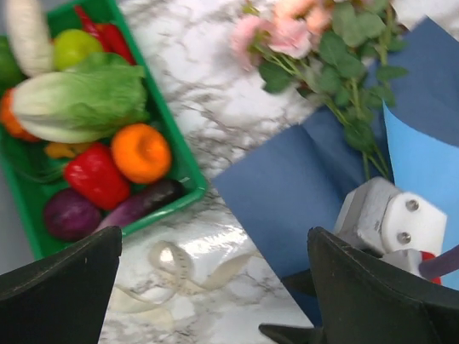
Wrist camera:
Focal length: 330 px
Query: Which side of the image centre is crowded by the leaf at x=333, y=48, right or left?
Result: right
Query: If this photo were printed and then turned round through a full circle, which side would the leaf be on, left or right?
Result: right
